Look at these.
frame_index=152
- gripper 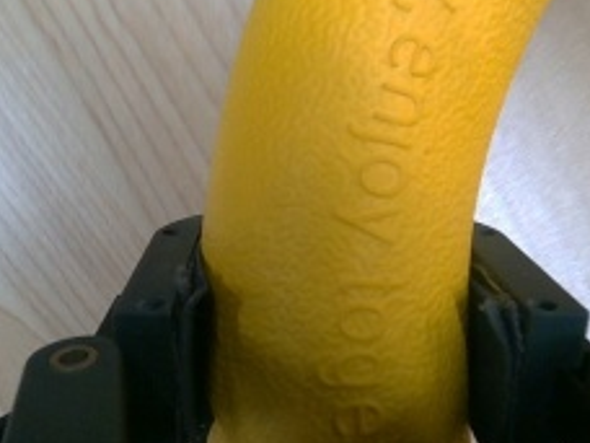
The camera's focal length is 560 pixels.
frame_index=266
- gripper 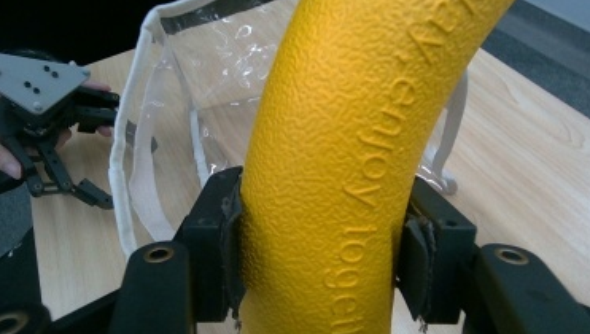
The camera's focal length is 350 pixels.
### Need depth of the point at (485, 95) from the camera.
44.0 cm

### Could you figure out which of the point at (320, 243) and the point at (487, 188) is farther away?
The point at (487, 188)

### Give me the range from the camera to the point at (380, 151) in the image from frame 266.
7.0 cm

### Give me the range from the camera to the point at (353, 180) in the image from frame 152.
6.6 cm

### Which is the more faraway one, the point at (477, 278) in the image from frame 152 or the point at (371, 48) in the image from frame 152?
The point at (477, 278) in the image from frame 152

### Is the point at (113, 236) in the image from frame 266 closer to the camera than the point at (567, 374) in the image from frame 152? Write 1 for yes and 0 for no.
0

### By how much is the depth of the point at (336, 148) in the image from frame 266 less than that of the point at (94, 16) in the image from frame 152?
7.5 cm

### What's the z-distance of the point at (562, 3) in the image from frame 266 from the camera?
150.7 cm

